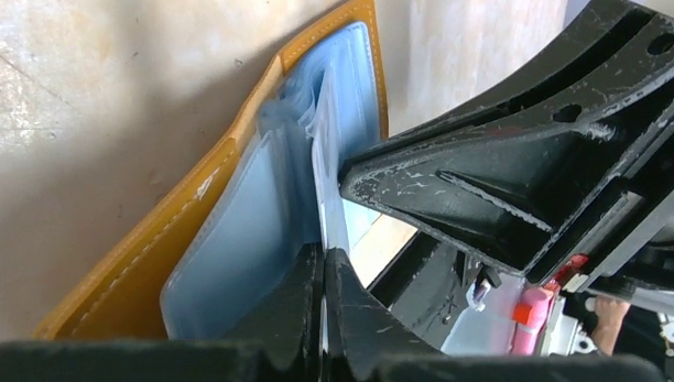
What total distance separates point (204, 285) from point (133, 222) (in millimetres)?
25

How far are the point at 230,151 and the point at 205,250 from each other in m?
0.03

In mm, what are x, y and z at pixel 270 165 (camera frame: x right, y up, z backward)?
(-18, 7, -126)

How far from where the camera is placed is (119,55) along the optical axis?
0.10 meters

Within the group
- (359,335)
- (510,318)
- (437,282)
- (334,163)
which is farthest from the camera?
(510,318)

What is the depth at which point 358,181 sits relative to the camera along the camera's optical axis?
0.563ft

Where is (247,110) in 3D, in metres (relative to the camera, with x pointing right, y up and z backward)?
(-0.025, 0.022, -0.131)

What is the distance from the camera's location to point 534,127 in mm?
159

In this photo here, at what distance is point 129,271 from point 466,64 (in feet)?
0.86

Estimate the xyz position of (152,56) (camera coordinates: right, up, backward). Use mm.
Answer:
(-43, 31, -110)

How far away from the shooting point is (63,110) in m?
0.10

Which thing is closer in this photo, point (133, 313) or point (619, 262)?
point (133, 313)

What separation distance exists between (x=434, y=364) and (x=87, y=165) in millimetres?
94

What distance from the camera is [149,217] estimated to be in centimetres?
11.0

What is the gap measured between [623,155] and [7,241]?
0.572 ft

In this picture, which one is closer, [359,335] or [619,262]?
[359,335]

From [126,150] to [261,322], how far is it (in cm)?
5.4

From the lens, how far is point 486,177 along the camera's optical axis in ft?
0.58

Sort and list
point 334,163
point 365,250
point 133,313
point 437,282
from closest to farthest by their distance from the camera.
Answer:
point 133,313, point 334,163, point 365,250, point 437,282

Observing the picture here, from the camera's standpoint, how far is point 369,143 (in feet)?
0.63

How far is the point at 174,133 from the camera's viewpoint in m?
0.12

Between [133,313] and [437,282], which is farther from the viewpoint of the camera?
[437,282]

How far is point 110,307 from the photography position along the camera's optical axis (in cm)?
10.0
